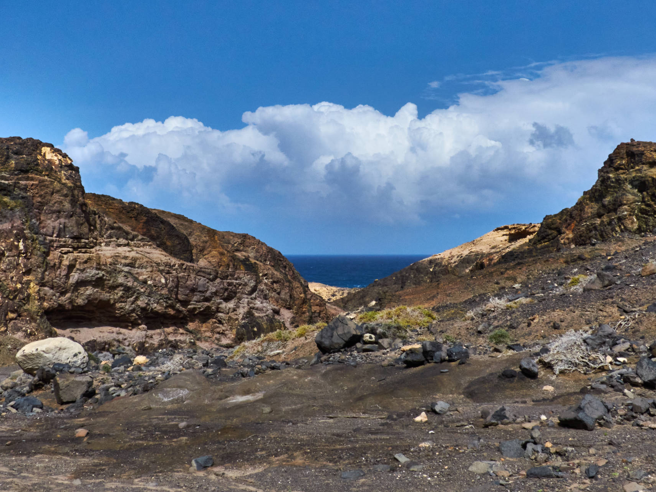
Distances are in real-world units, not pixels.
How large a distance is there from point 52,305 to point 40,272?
1.11m

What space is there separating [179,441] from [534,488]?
15.4 ft

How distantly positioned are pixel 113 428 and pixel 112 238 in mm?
11321

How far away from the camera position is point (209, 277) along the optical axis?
734 inches

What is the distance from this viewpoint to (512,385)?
8254 millimetres

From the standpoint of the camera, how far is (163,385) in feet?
32.1

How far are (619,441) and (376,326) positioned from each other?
8.77 m

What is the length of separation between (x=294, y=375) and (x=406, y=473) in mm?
5278

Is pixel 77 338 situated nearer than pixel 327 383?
No

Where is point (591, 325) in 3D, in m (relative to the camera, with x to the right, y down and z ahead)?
(5.99, 1.80, 11.06)

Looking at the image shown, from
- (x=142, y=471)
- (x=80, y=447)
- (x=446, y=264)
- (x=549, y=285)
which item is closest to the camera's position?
(x=142, y=471)

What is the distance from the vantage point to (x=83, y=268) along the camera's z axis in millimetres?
15574

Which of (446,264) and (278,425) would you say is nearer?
(278,425)

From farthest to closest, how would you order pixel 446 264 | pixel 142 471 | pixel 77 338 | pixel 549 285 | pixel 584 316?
pixel 446 264 > pixel 549 285 > pixel 77 338 > pixel 584 316 > pixel 142 471

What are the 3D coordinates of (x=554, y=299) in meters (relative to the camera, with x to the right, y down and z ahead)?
(7.24, 1.70, 15.56)

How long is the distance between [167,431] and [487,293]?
17.3 m

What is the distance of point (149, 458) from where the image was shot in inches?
245

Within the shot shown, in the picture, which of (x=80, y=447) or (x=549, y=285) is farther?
(x=549, y=285)

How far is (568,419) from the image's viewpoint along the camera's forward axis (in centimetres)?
600

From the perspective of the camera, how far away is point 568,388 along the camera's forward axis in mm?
7791

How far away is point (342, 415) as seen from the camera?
7.82 metres

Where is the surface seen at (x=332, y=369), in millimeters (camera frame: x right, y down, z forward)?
(100, 2700, 10490)

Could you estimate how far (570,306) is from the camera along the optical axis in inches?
524
